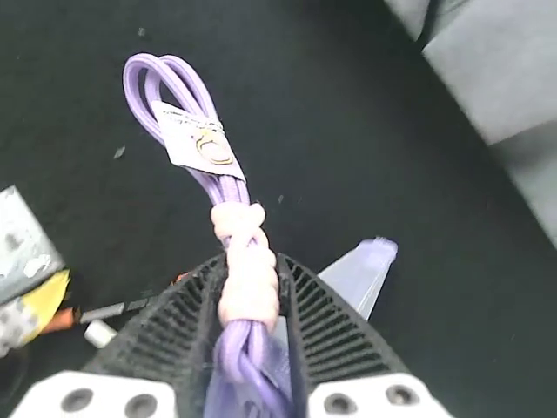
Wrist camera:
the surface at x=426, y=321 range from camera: 345 millimetres
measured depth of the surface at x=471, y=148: 391 millimetres
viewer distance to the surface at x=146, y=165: 322 millimetres
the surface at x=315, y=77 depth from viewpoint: 372 millimetres
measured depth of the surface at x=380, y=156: 369 millimetres
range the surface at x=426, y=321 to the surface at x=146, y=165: 272 millimetres
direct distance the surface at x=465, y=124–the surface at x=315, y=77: 158 millimetres
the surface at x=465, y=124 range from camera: 395 millimetres
